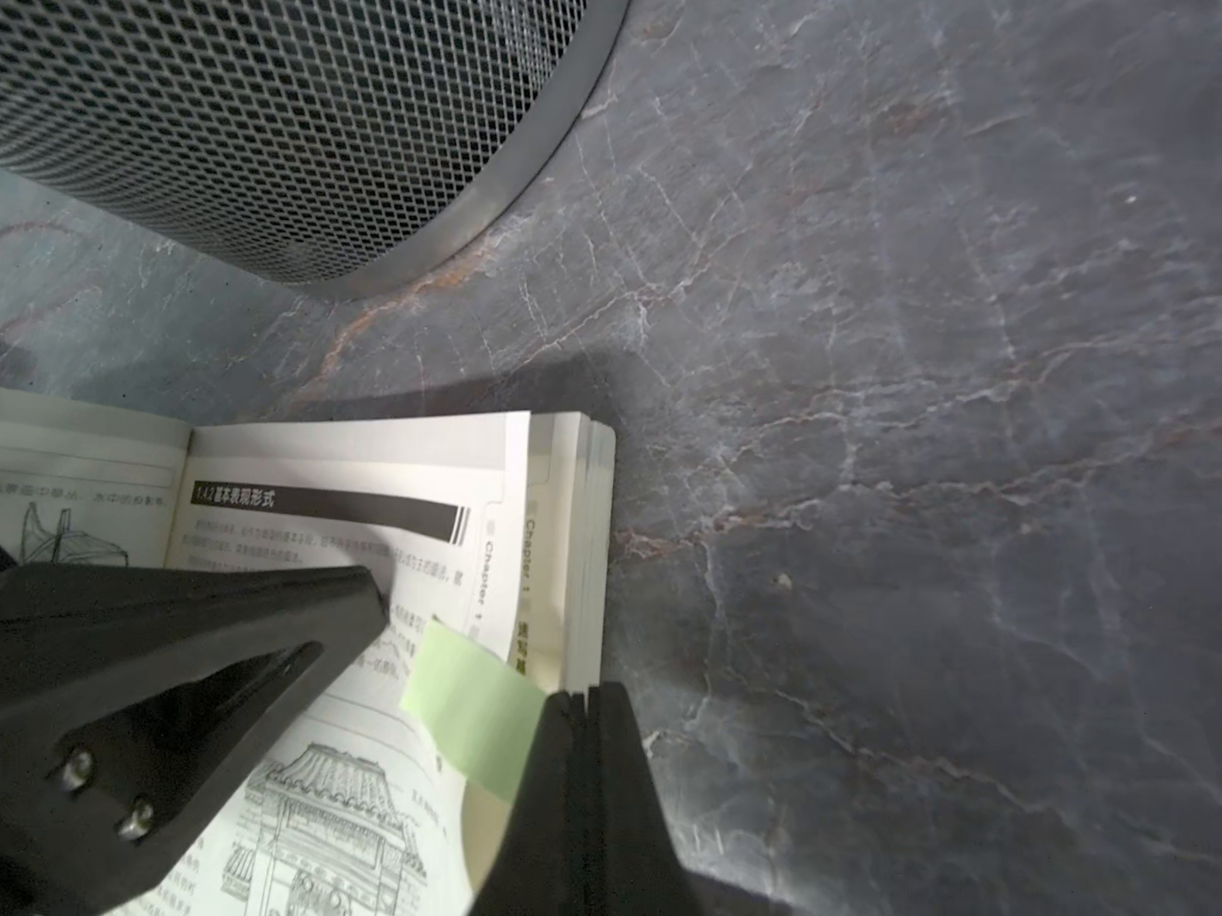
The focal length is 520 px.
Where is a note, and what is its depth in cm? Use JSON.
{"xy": [471, 704], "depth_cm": 12.0}
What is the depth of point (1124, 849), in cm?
8.6
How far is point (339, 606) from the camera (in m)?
0.14
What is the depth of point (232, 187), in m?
0.14
